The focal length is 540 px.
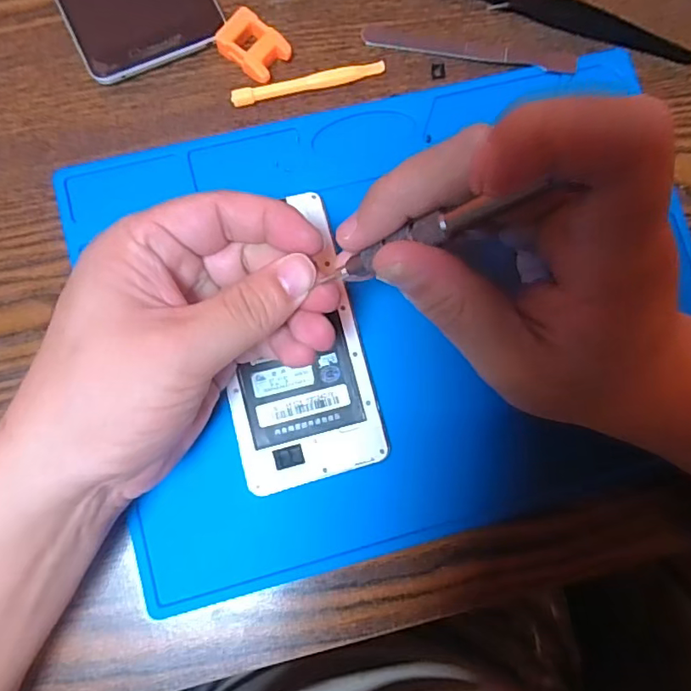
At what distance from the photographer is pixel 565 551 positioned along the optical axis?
275 millimetres

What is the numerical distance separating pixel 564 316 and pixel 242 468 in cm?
17.2

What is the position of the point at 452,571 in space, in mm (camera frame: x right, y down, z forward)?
(53, 113, 269)

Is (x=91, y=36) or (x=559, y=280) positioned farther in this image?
(x=91, y=36)

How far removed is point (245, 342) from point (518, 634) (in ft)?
1.356

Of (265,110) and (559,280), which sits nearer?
(559,280)

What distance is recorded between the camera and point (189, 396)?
0.187 meters

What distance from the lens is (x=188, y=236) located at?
202 millimetres

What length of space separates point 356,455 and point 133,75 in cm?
23.1

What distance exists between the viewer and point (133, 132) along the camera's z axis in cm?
28.5

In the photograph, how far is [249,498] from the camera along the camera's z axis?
0.264m

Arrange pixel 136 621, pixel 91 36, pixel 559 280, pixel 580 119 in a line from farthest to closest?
1. pixel 91 36
2. pixel 136 621
3. pixel 559 280
4. pixel 580 119

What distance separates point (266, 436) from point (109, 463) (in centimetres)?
9.2

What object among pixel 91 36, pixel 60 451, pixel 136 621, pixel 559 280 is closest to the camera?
pixel 559 280

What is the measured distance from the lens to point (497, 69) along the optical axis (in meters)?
0.302

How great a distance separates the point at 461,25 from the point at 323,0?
7.9 centimetres

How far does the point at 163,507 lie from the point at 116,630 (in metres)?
0.060

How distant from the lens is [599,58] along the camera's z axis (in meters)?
0.306

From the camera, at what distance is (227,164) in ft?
0.933

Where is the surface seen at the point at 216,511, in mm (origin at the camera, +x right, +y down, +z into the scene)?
(-63, 81, 263)

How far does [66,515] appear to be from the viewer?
0.632ft

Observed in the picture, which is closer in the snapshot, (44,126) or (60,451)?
(60,451)

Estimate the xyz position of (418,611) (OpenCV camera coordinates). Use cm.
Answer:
(3.6, 13.1, 26.4)
